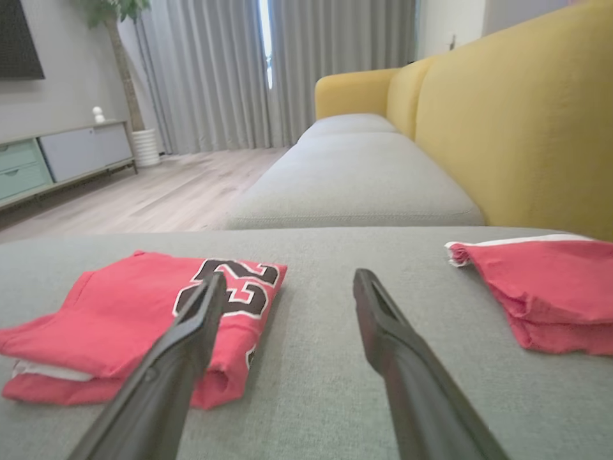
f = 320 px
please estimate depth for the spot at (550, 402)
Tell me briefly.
Maybe 0.2 m.
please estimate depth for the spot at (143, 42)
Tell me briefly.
Maybe 3.5 m.
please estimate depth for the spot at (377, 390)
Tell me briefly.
Maybe 0.2 m.
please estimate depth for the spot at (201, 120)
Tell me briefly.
Maybe 3.8 m.
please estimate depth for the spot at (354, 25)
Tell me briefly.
Maybe 3.2 m.
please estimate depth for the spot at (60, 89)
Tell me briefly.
Maybe 2.5 m.
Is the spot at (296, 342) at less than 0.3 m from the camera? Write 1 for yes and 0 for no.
1
